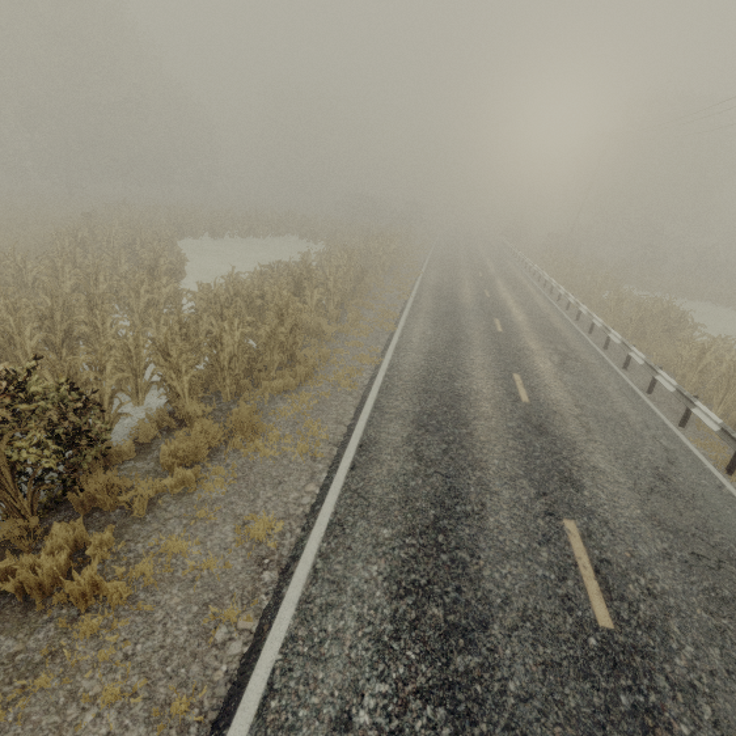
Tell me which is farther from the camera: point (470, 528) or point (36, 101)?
point (36, 101)

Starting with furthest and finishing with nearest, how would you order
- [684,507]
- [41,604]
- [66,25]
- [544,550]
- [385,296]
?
[66,25], [385,296], [684,507], [544,550], [41,604]

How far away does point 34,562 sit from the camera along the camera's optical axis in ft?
15.8

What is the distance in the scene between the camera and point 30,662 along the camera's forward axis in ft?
13.6

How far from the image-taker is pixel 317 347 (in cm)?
1249

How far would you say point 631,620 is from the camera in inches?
193

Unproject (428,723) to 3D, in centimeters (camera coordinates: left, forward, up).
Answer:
(-55, 377, -321)

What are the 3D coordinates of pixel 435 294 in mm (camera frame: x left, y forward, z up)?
(-3282, 20205, 3588)

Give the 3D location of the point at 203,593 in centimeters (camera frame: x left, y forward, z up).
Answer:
(192, 496, -265)

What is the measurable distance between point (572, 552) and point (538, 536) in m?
0.47

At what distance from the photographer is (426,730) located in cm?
372

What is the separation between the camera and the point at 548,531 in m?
6.13

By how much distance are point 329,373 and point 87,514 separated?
241 inches

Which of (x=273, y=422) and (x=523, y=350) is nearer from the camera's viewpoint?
(x=273, y=422)

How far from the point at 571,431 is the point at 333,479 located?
5.46 metres

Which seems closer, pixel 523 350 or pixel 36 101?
pixel 523 350

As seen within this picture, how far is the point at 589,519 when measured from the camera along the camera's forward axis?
255 inches

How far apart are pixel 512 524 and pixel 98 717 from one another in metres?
5.21

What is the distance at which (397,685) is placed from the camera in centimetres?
404

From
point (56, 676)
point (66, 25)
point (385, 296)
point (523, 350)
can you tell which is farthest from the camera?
point (66, 25)

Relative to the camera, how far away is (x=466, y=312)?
17.5m
